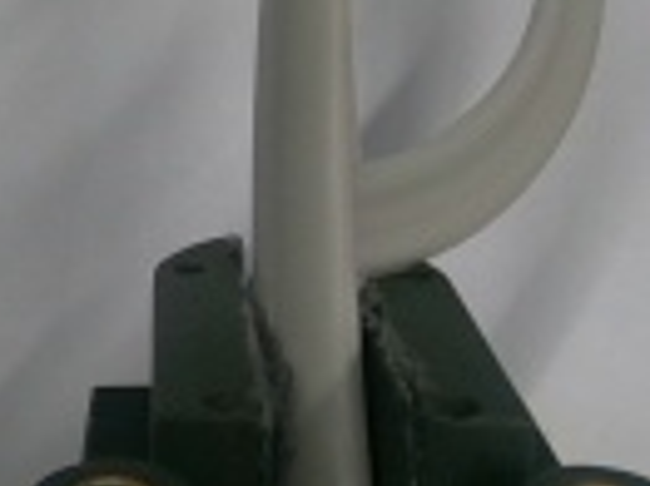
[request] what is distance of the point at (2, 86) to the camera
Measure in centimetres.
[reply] 15.5 cm
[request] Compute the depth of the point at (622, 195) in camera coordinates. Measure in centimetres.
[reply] 16.5 cm
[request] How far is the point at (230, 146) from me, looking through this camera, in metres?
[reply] 0.157 m
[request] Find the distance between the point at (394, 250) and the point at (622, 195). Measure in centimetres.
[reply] 7.4 cm
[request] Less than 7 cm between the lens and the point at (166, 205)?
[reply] no
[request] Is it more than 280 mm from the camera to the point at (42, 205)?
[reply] no
